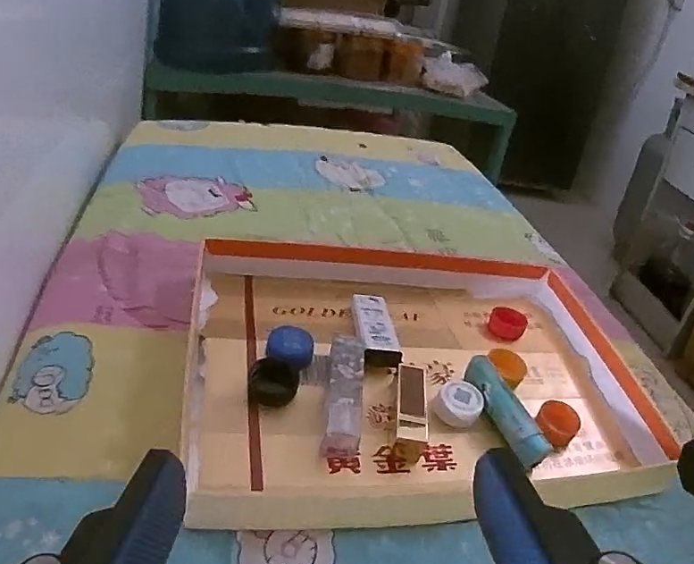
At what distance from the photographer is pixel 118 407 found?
0.286 metres

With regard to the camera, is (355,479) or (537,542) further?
(355,479)

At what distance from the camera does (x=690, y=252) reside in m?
1.429

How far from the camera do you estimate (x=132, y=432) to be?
0.274 meters

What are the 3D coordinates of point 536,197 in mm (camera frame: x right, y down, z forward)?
(843, -380, 2331)

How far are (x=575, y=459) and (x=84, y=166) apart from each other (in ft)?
1.719

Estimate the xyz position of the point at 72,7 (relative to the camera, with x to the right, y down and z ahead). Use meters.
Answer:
(-0.241, -0.249, 0.401)

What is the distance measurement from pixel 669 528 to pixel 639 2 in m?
2.466

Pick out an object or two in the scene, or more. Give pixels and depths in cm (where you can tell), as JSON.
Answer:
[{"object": "gold box", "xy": [412, 413], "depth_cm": 29.9}, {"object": "white box", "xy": [376, 328], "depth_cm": 36.2}, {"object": "teal tube", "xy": [505, 410], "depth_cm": 31.4}, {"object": "clear box", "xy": [345, 397]}, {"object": "black cap", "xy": [275, 382], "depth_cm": 31.0}, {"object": "shallow orange-rimmed cardboard tray", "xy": [585, 341], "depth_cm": 40.5}]

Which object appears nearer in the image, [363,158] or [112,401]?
[112,401]

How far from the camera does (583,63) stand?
81.06 inches

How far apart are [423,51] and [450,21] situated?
1.128m

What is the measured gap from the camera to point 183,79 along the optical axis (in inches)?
39.19

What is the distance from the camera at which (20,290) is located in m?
0.333

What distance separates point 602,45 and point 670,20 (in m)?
0.341

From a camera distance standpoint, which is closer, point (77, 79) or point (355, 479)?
point (355, 479)

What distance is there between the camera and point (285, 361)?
0.322m

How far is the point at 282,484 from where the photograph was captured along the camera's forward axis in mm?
265
